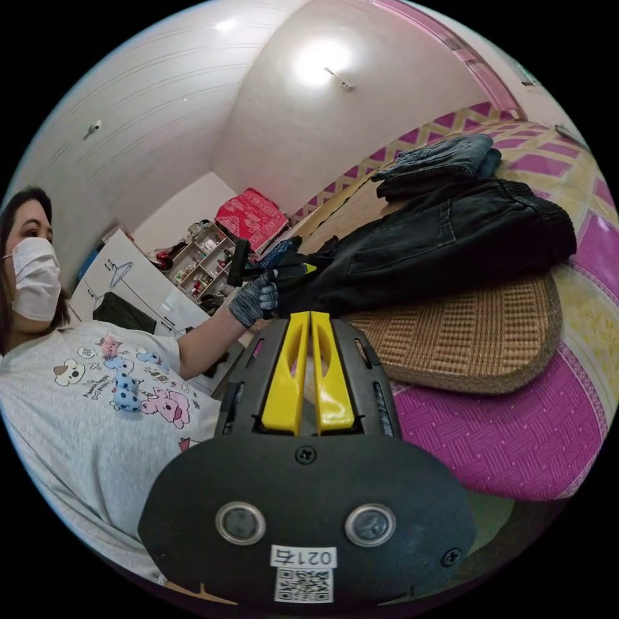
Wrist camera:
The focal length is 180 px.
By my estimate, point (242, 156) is 7.6 feet from the camera.
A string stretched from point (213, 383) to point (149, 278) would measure 6.4 feet.
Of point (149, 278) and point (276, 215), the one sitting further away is point (276, 215).
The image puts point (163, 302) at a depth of 7.1 feet.
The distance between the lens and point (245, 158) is 7.7 feet.
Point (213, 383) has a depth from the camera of 8.8 feet.
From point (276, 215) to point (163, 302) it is 8.0 feet.
